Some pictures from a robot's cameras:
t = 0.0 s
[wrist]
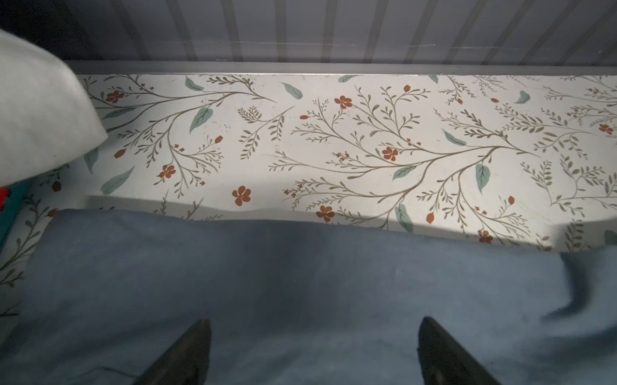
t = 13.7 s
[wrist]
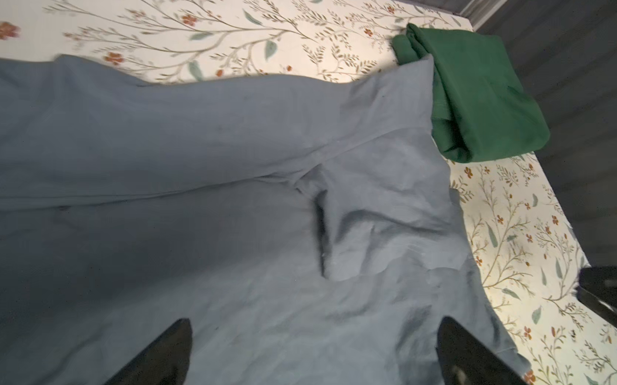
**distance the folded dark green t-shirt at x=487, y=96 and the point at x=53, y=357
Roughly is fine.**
It's about 22 inches.

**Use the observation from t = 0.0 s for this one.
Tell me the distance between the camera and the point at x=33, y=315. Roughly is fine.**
The camera is 6 inches from the point at x=33, y=315.

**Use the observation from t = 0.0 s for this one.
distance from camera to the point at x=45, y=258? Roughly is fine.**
I'd estimate 7 inches.

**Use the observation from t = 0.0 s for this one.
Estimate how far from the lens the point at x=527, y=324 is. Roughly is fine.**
That's 7 inches.

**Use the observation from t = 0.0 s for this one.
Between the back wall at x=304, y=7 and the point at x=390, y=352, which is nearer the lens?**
Going with the point at x=390, y=352.

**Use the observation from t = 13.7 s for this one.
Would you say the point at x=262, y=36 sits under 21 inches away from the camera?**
yes

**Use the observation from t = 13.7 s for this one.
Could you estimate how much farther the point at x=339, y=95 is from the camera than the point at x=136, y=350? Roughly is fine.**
6 inches, approximately.

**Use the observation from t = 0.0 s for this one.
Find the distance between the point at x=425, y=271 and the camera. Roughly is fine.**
Roughly 7 inches.

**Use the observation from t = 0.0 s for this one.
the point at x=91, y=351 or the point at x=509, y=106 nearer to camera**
The point at x=91, y=351.

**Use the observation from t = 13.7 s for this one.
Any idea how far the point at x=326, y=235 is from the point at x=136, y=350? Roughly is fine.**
It comes to 6 inches.

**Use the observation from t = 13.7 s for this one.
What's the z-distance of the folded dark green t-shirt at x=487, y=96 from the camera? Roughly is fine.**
It's roughly 15 inches from the lens.

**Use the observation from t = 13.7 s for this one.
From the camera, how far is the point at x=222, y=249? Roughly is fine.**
Around 8 inches.

